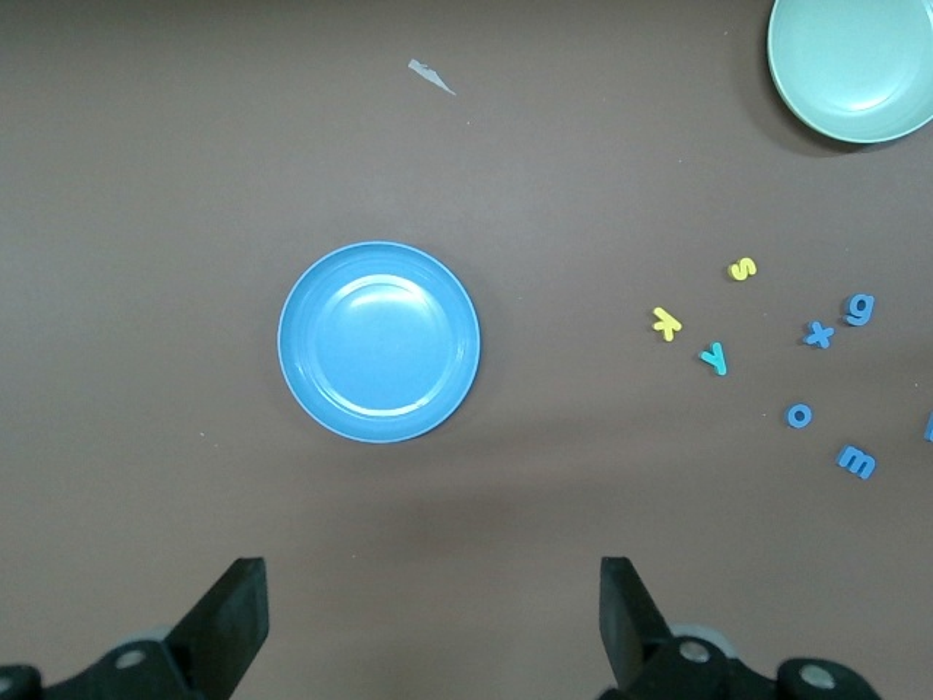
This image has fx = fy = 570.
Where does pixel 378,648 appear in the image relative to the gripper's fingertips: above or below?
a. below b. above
a
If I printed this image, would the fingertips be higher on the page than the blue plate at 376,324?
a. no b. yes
a
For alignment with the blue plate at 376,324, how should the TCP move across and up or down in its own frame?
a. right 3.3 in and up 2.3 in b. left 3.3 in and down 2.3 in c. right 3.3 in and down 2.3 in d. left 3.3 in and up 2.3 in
d
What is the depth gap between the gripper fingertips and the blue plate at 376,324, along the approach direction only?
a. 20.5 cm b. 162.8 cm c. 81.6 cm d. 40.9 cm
d
